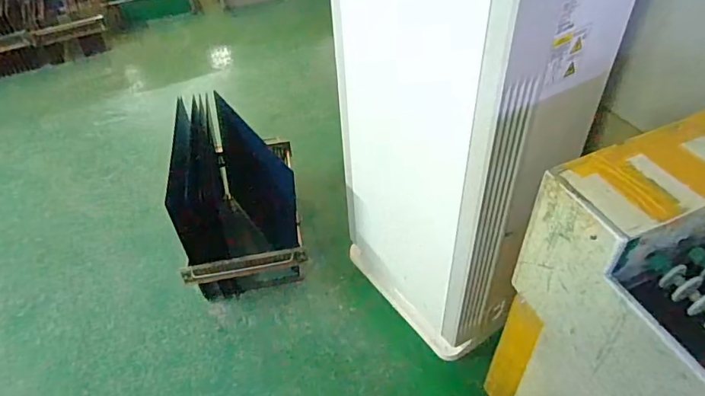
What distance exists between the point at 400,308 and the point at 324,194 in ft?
2.143

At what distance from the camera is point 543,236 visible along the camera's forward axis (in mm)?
743

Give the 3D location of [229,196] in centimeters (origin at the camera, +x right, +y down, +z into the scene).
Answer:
(-43.1, -0.4, 175.7)

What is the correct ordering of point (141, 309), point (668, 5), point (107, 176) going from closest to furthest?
point (668, 5)
point (141, 309)
point (107, 176)

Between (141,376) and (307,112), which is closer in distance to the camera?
(141,376)

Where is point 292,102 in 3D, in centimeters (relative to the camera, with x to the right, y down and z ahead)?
(-33.1, -52.8, 277.3)

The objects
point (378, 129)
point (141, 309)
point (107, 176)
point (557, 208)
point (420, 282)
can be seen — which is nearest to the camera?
point (557, 208)

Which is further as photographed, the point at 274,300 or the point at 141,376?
the point at 274,300

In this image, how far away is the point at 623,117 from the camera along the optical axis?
1359 mm

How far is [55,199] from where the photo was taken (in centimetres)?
222.3

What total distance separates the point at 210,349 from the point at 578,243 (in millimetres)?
1371

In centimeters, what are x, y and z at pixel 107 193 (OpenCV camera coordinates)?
(-111.1, -2.2, 227.6)

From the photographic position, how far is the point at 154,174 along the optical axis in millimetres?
2381

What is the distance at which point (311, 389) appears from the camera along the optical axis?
161.1cm

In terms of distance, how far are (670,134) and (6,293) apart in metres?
2.195

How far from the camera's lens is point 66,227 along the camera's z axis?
6.952 feet

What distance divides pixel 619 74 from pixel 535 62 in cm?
53.5

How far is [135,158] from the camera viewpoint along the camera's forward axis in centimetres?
249.5

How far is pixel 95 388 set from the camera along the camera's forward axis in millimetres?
1633

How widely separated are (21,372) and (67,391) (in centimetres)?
18.6

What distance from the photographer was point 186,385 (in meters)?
1.616

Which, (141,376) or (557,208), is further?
(141,376)

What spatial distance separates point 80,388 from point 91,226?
725mm
